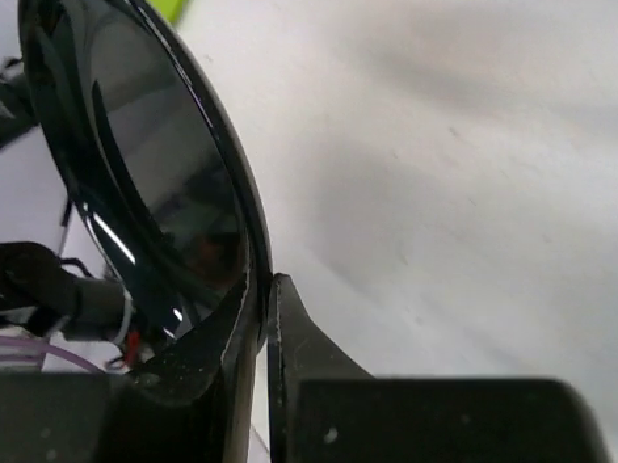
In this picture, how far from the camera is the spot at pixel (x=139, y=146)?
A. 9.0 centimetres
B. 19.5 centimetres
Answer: B
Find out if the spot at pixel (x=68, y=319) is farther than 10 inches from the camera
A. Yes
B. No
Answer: A
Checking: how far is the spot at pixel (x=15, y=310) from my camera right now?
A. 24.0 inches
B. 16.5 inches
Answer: B
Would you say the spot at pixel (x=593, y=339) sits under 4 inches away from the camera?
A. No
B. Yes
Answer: A
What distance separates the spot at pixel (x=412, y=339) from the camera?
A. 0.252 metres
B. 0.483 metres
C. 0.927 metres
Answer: A
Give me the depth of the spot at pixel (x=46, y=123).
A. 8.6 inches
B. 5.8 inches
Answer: A
